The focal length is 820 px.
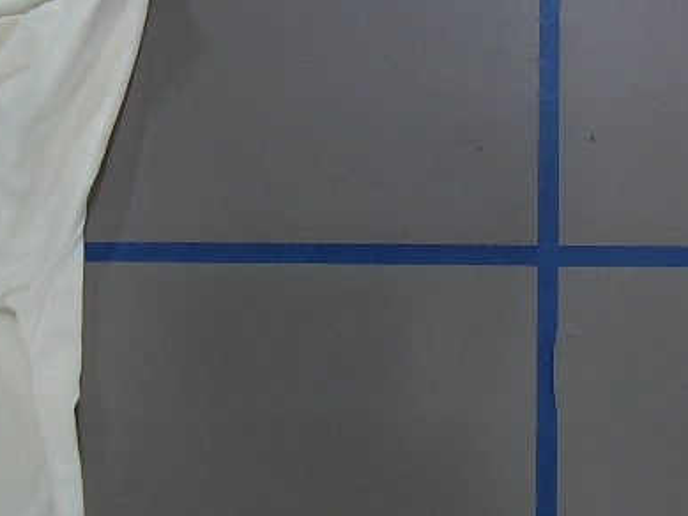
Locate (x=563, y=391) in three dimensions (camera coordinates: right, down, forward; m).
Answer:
(0.103, 0.063, 0.379)

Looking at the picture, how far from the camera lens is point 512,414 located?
1.254 feet

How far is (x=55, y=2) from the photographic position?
0.421m

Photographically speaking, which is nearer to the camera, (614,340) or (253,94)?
(614,340)

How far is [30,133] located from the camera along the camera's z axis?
1.392ft

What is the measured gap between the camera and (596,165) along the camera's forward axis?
15.08 inches

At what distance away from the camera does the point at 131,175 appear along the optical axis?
0.418 metres

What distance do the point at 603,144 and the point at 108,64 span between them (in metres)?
0.247

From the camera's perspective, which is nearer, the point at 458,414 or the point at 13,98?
the point at 458,414

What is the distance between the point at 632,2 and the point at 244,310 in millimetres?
241

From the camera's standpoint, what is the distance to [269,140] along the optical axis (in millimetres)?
408

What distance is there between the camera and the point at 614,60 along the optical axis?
0.384 meters

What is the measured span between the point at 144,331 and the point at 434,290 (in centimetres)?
14.3

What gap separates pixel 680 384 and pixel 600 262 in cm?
6.8

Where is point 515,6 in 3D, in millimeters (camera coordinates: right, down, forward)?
(84, -124, 393)

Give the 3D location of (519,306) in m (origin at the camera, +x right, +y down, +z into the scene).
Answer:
(0.083, 0.023, 0.385)

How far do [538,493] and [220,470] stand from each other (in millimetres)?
151

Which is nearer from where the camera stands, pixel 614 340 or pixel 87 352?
pixel 614 340

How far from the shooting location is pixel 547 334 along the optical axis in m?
0.382

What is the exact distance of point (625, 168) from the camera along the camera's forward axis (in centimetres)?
38.1

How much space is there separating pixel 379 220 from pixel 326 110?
0.061 metres
